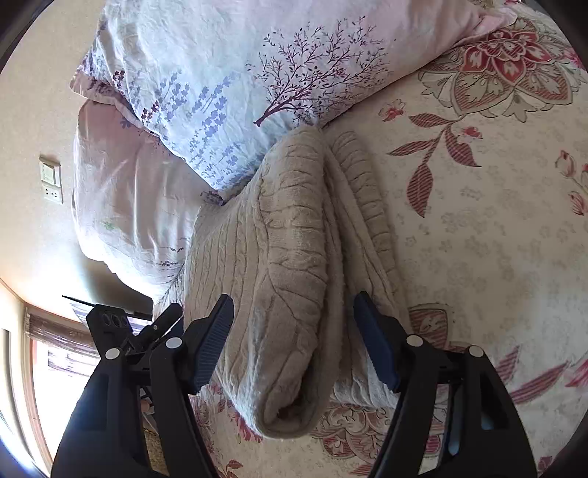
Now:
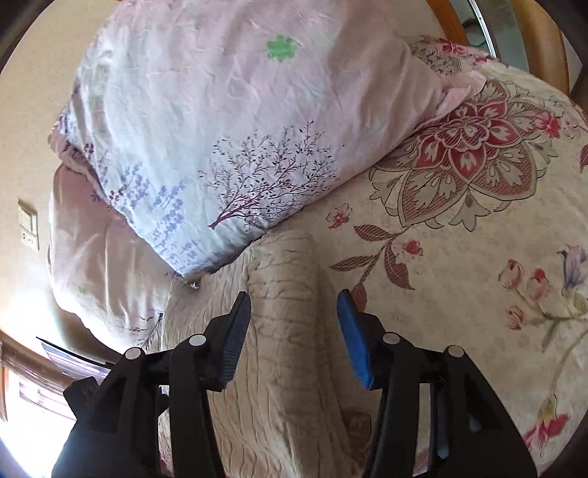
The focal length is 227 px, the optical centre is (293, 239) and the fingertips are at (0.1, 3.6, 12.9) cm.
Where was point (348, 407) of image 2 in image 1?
[418, 304]
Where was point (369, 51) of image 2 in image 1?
out of view
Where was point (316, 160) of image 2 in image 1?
[369, 51]
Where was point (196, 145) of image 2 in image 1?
[244, 41]
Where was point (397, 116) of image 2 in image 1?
[442, 24]
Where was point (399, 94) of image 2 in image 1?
[441, 7]
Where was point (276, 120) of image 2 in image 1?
[329, 14]
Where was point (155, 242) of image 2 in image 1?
[191, 154]
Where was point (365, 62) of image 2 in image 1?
out of view
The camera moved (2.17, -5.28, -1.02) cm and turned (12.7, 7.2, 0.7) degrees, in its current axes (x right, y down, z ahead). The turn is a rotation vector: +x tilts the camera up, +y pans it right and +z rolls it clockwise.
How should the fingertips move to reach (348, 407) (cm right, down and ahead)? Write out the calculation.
Match in image 1: (418, 304)
Lens distortion: too large to triangulate
Depth by eye ≈ 11.9 cm
Right of the camera ≈ 3.7 cm
Down from the camera ≈ 11.4 cm
From the fingertips = (right, down, depth) - fingertips = (3.7, 11.4, 11.9) - (0.1, 3.6, 12.9) = (3.6, 7.8, -1.0) cm
Would closing now pinch that exact spot? no
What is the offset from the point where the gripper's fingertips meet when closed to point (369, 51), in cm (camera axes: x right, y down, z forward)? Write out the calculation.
Match in image 1: out of view, so can't triangulate
Depth by eye ≈ 12.4 cm
Right of the camera ≈ 5.9 cm
Down from the camera ≈ -14.6 cm
From the fingertips = (right, down, depth) - fingertips = (5.9, -14.6, 12.4) - (0.1, 3.6, 12.9) = (5.8, -18.2, -0.5) cm
Would closing now pinch that exact spot? no
